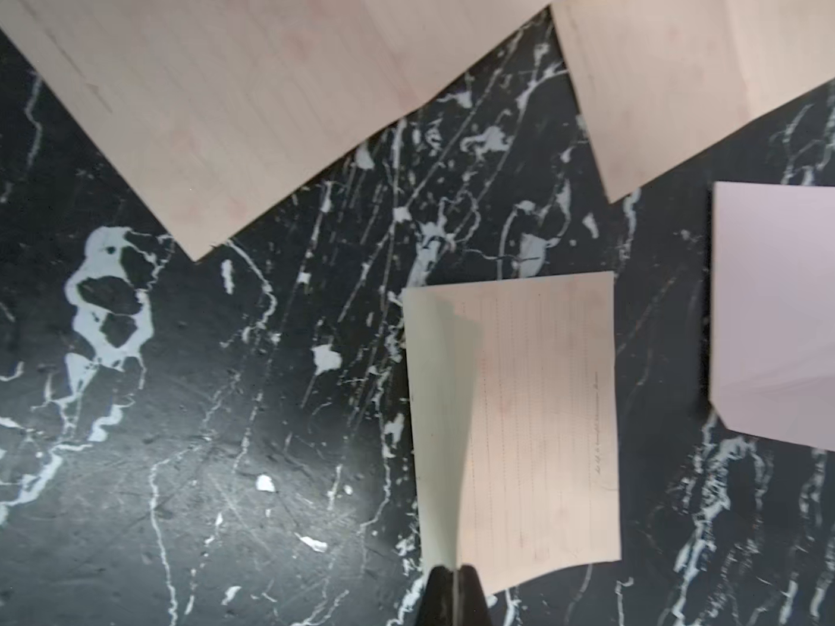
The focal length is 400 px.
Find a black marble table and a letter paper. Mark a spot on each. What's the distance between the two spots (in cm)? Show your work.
Black marble table: pixel (150, 490), depth: about 14.2 cm
Letter paper: pixel (546, 429), depth: about 19.6 cm
Gap in the image plane: about 15.3 cm
Depth gap = 19.6 - 14.2 = 5.4 cm
Distance = sqrt(gap in the image plane^2 + depth gap^2) = sqrt(15.3^2 + 5.4^2) = 16.2 cm
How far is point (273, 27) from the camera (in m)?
0.140
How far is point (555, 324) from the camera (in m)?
0.191
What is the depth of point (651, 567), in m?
0.232
